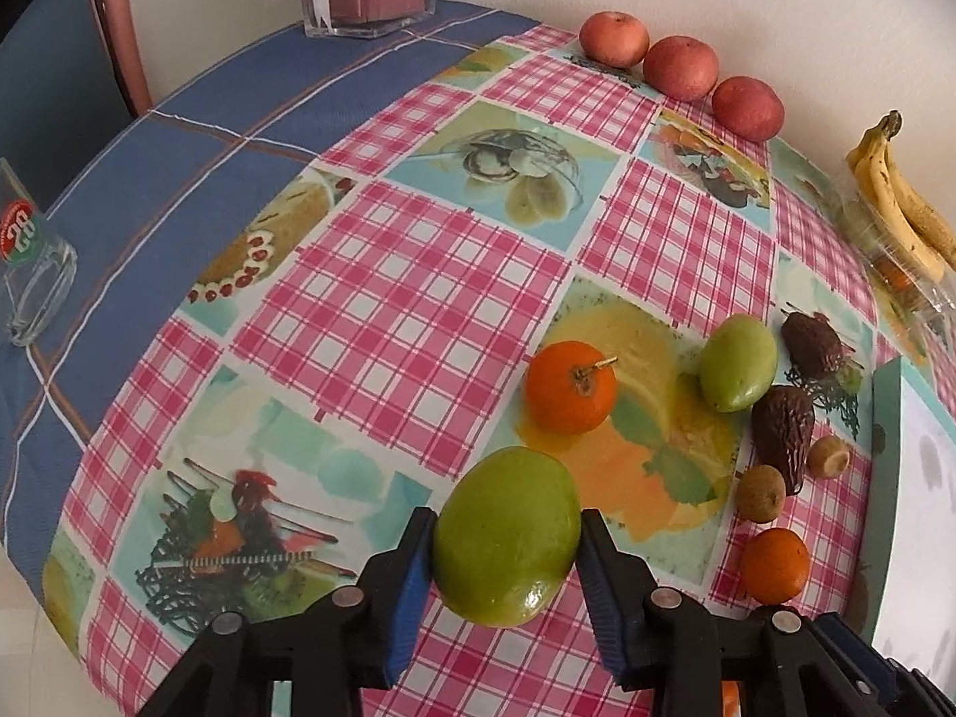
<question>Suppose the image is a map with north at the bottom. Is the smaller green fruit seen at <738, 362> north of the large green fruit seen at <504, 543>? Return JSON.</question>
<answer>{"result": "no"}</answer>
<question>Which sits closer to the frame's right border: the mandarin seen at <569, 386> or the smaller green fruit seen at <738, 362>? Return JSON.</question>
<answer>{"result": "the smaller green fruit"}</answer>
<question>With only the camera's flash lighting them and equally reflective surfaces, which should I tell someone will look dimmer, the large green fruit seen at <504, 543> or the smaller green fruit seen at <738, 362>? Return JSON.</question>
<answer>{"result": "the smaller green fruit"}</answer>
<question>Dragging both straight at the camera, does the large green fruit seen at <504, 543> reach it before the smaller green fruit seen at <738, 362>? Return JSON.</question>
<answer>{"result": "yes"}</answer>
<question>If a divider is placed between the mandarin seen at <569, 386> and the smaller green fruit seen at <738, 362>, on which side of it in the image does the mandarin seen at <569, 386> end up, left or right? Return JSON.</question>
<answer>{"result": "left"}</answer>
